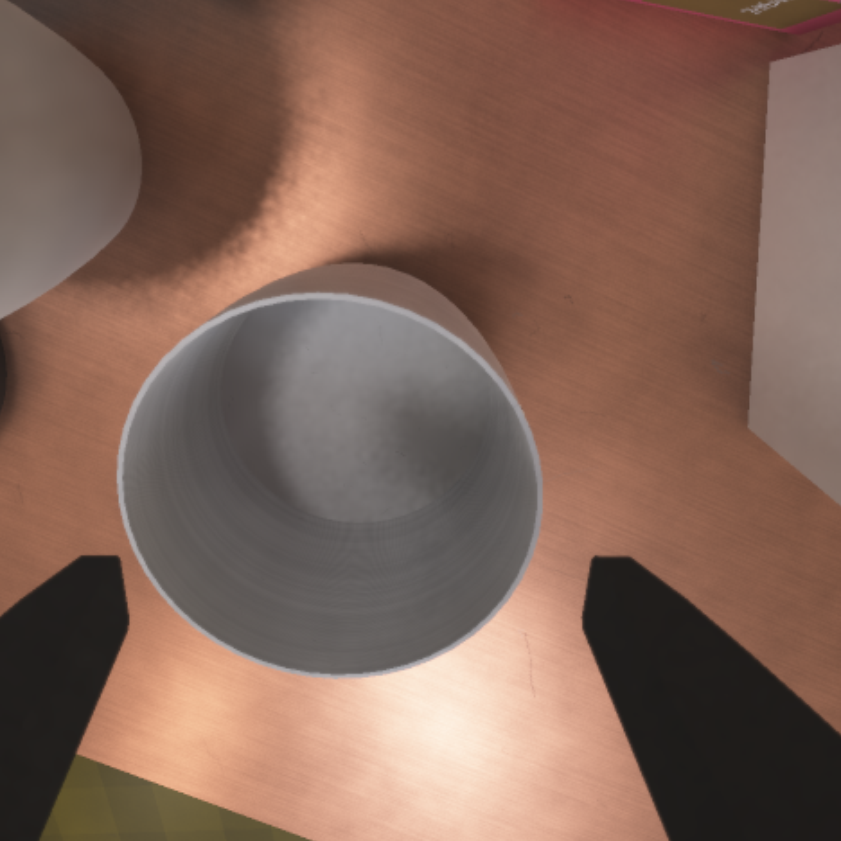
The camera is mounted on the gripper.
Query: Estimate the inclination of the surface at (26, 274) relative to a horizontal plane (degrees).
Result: 87
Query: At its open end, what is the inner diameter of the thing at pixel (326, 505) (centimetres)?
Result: 10.5
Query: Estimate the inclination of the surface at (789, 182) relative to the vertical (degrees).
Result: 0
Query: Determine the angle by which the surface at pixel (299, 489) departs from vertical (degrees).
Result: 90
